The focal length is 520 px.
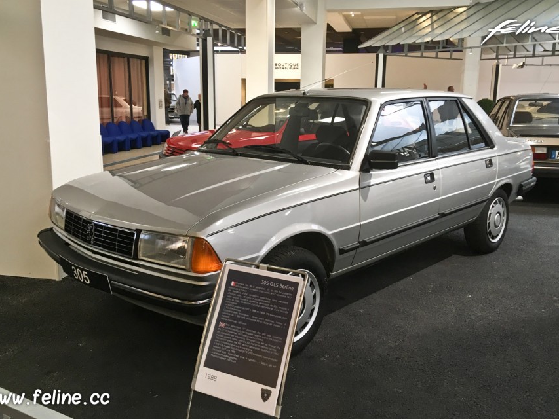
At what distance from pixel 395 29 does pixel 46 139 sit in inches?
610

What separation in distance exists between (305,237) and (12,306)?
230 centimetres

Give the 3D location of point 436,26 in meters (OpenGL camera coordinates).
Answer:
(4.89, 5.72, -16.30)

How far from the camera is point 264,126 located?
421 centimetres

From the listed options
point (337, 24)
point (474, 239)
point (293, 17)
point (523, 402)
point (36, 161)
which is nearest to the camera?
point (523, 402)

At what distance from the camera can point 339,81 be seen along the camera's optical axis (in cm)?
2338

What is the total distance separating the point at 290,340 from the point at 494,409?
4.34 feet

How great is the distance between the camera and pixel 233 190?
117 inches

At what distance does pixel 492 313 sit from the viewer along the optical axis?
3.85 meters

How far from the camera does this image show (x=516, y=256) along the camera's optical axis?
16.9 feet

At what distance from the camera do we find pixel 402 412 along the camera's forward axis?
2615 mm

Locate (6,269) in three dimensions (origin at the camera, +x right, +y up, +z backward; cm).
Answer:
(-234, -51, -449)

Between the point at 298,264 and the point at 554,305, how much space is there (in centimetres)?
230

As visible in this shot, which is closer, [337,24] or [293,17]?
[293,17]

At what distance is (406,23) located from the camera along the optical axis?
17752 mm

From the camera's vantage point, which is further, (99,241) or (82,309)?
(82,309)

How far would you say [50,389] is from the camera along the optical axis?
9.16 ft

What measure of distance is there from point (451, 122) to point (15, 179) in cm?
365

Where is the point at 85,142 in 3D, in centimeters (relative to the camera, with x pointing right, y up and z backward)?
(-166, 57, -447)

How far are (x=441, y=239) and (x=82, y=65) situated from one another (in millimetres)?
3996

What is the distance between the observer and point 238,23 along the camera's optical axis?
16.3 metres

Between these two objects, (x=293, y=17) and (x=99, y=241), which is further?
(x=293, y=17)

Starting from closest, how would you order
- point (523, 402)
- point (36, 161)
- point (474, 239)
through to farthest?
point (523, 402), point (36, 161), point (474, 239)
